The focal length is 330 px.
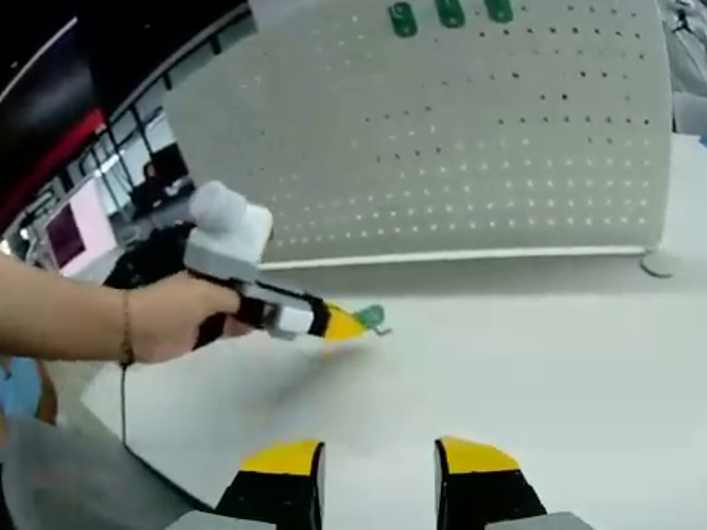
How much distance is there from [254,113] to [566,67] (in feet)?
1.293

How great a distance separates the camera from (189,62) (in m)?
3.361

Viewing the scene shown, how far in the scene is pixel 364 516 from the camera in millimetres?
190

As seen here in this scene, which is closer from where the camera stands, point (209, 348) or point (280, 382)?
point (280, 382)

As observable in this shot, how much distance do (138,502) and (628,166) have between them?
68.4 centimetres

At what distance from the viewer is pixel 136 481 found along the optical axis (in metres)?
0.264

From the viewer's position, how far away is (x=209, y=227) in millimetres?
245

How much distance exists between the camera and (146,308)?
21.5 cm

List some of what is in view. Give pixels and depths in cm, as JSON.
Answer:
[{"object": "pegboard", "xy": [498, 122], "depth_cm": 31.4}, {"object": "green hook", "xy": [372, 319], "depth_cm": 32.8}]

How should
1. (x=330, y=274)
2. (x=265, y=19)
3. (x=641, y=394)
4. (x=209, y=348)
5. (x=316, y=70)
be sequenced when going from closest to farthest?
1. (x=641, y=394)
2. (x=316, y=70)
3. (x=209, y=348)
4. (x=330, y=274)
5. (x=265, y=19)

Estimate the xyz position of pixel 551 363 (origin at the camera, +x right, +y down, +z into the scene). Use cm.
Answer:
(17.7, 8.7, 24.6)

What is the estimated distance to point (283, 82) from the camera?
371mm

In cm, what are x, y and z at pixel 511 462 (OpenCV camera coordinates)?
(4.5, 5.8, 7.5)

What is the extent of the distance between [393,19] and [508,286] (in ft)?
1.097

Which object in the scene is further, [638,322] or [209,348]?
[209,348]

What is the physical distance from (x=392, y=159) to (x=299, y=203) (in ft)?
0.527

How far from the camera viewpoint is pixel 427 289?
1.300 ft

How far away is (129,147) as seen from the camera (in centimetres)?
451.1
